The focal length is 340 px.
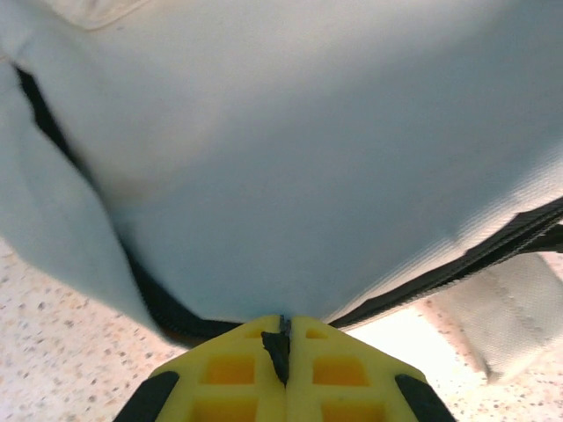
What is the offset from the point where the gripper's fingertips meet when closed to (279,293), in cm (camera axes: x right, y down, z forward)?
(-0.2, 0.0, 4.7)

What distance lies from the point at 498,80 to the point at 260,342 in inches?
5.98

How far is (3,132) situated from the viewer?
5.63 inches

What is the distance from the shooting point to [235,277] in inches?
5.68

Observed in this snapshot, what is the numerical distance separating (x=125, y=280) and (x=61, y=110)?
7.8 centimetres

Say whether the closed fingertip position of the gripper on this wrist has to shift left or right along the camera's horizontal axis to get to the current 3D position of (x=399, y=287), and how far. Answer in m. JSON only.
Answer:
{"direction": "right", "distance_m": 0.046}

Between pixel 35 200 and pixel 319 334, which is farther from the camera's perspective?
pixel 35 200

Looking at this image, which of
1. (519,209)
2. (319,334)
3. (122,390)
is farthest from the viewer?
(122,390)

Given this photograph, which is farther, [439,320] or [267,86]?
[439,320]

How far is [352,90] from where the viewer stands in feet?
0.493

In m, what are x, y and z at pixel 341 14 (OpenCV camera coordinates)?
(0.026, -0.086, 0.148)

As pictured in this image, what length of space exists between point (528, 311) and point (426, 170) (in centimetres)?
9.8

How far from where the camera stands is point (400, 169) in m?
0.146

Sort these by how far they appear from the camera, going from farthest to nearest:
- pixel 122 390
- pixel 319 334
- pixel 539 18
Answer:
pixel 122 390 → pixel 539 18 → pixel 319 334

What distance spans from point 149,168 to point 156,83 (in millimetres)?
38

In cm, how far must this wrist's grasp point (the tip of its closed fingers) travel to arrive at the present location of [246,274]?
5.4

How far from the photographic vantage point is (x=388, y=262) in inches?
5.40

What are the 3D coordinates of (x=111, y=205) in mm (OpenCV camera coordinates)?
(-77, -2, 153)

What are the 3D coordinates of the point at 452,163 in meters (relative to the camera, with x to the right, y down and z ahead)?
(0.072, -0.020, 0.144)

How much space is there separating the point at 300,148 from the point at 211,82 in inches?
1.94

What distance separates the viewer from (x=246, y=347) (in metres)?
0.072

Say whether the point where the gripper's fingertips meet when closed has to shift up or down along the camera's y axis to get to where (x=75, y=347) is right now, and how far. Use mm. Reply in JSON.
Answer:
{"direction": "down", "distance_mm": 34}

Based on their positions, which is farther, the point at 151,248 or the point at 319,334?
the point at 151,248

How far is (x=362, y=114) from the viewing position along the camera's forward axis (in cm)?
15.0

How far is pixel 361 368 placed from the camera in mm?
67

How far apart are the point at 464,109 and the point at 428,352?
5.03 inches

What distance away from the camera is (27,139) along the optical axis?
144 millimetres
